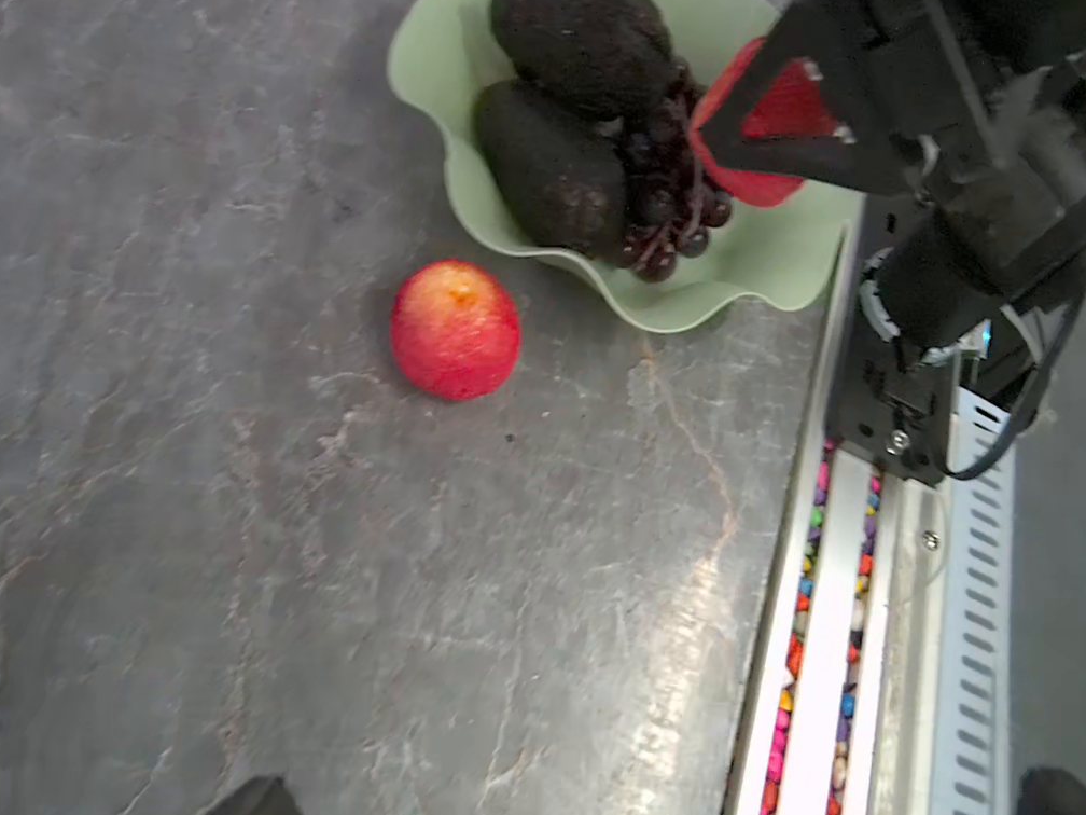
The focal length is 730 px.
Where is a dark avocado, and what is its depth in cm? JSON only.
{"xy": [555, 163], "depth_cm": 31.2}
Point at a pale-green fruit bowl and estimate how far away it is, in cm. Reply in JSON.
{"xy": [770, 258], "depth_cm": 35.2}
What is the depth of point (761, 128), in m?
0.248
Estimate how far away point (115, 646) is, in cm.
24.2
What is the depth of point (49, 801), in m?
0.222
